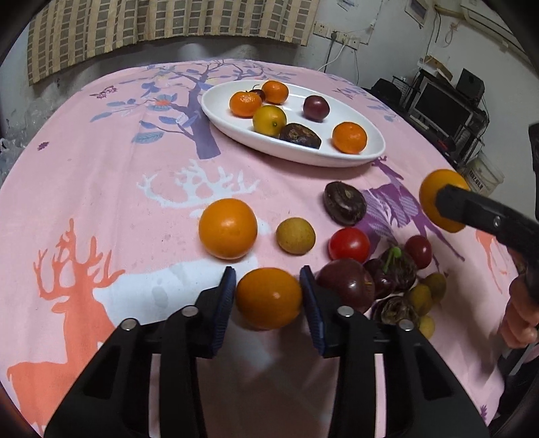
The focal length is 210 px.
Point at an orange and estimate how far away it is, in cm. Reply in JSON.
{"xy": [268, 294], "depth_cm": 9.4}
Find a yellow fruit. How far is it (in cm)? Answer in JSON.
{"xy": [268, 119], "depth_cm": 19.9}
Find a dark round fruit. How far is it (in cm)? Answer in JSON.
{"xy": [315, 105], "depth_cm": 26.5}
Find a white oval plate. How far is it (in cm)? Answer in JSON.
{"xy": [214, 102], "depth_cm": 23.8}
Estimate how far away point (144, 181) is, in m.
0.158
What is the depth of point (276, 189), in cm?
17.9
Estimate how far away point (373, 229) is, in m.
0.175
